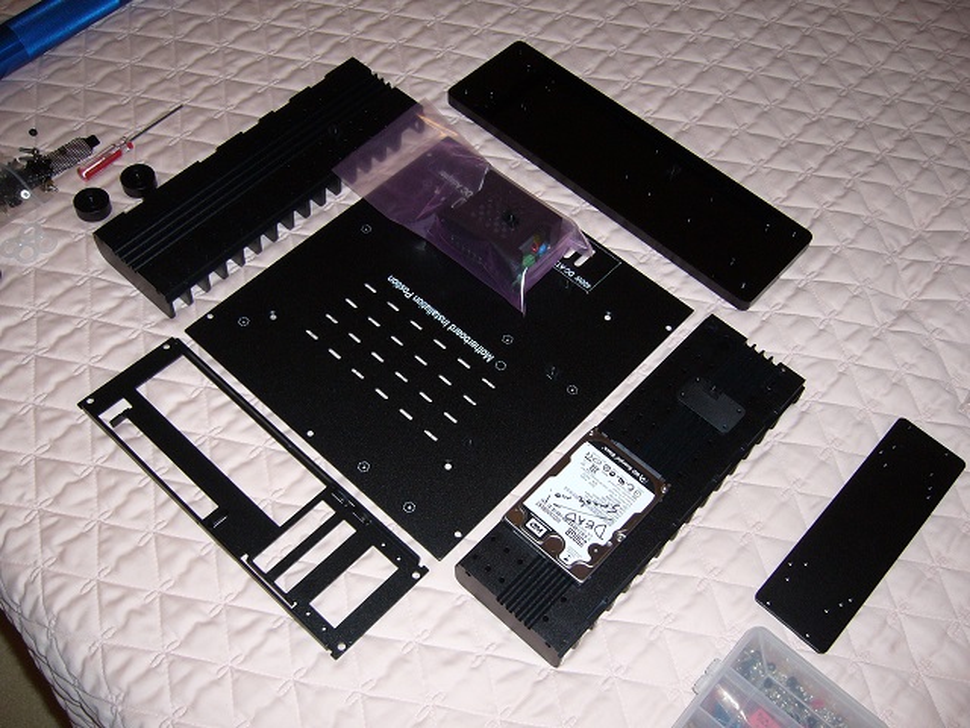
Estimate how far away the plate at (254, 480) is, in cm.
68.9
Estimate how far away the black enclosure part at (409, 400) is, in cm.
77.7
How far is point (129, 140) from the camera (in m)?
0.852
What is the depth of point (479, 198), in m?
0.813
